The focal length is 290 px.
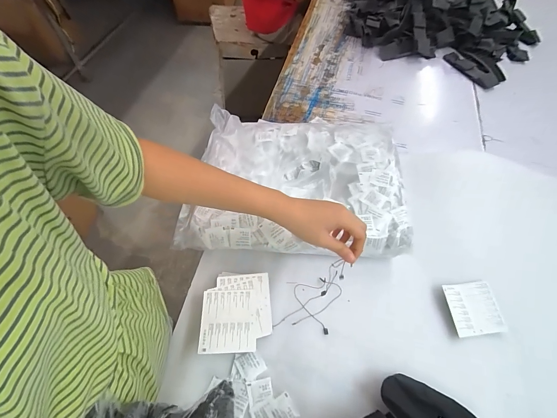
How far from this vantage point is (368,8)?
3.621 feet

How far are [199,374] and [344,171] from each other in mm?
464

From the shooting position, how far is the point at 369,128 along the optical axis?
0.70 meters

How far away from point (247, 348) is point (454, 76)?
1026 millimetres

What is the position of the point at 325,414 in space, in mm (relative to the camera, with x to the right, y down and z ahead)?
(72, 316, 448)

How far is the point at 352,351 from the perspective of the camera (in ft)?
1.64

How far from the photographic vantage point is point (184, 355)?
49.5 cm

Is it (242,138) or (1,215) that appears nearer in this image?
(1,215)

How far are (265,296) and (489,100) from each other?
3.141ft

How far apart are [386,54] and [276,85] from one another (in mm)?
424

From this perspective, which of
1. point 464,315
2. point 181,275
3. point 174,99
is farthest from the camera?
point 174,99

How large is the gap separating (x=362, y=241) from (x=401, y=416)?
25.1cm

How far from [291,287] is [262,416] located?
0.21 meters

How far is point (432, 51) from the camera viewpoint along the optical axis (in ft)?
3.31

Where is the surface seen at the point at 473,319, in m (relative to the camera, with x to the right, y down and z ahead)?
(0.355, 0.201, 0.532)

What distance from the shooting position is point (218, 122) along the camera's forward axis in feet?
2.39

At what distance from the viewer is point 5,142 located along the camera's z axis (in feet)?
0.59

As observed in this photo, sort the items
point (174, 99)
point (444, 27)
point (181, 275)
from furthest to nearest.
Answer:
point (174, 99) → point (181, 275) → point (444, 27)

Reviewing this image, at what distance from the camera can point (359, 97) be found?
88.4 centimetres

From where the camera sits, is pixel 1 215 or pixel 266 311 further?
pixel 266 311

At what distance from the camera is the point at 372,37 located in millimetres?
1011

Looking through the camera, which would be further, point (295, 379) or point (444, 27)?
point (444, 27)

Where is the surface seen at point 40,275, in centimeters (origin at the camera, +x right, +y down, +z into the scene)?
(-16.2, 4.5, 19.8)
